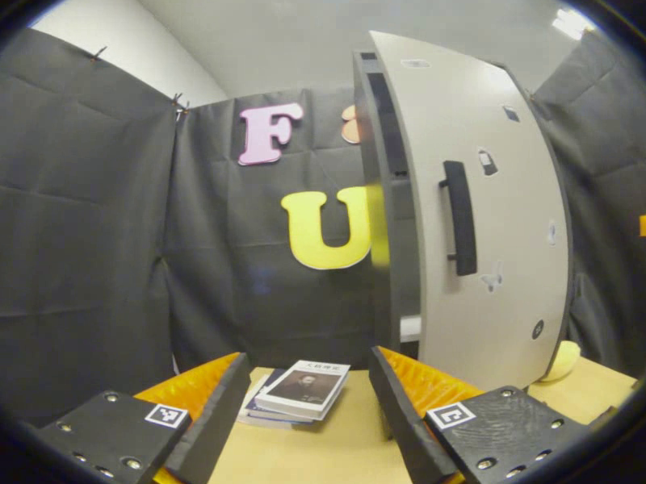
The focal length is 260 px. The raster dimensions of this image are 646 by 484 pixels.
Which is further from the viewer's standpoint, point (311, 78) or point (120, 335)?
point (311, 78)

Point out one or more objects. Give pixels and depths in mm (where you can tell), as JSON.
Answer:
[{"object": "door", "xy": [487, 214]}, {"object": "books", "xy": [300, 391], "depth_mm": 577}, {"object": "table", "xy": [310, 463]}, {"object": "cabinet", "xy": [386, 205], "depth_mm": 406}]

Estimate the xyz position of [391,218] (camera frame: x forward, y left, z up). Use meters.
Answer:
(0.404, -0.110, 0.043)

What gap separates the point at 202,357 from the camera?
0.902 m

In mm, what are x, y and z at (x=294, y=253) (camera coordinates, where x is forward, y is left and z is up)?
(938, 104, -49)

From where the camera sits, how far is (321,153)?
100.8 cm

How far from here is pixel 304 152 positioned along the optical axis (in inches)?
39.87

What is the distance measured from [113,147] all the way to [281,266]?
2.859 feet

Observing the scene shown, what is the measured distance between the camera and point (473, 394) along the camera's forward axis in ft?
0.277

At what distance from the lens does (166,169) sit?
97.0 centimetres

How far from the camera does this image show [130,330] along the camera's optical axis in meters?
0.661

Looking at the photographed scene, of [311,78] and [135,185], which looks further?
[311,78]

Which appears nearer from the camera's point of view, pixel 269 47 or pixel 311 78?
pixel 269 47

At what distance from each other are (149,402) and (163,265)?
1036mm

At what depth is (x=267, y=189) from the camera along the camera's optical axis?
986 mm

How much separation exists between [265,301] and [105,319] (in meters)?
0.606

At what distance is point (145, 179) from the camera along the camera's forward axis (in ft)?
2.735

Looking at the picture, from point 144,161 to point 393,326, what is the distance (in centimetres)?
107.6
